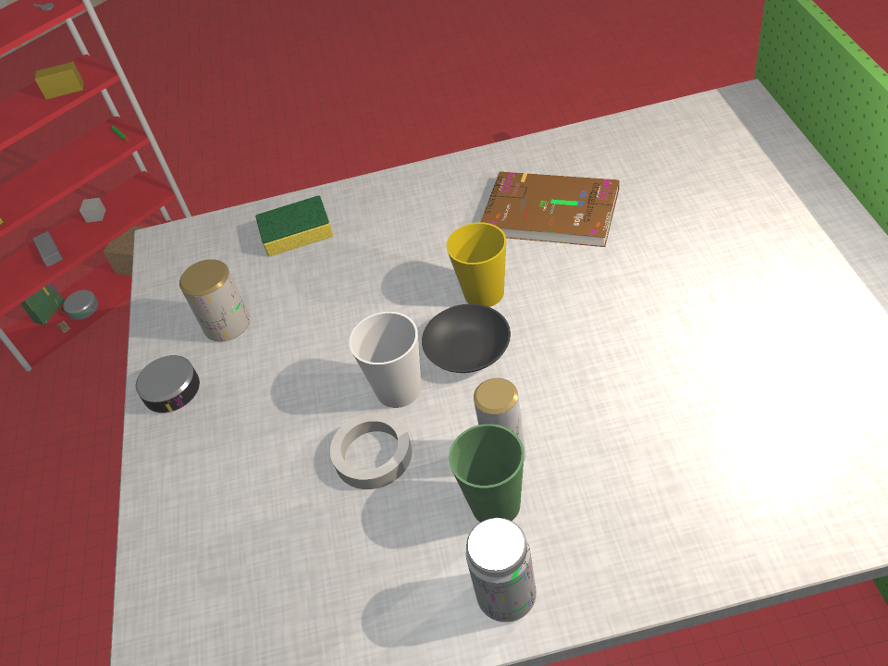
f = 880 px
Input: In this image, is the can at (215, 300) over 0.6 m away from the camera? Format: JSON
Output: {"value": true}
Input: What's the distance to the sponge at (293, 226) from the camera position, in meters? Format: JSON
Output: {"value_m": 1.45}
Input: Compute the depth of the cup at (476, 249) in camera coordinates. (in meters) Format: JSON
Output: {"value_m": 1.31}
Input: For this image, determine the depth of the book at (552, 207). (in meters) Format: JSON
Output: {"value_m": 1.41}
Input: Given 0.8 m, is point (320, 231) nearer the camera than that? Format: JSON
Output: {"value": false}
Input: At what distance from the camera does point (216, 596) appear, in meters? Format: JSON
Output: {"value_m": 1.07}
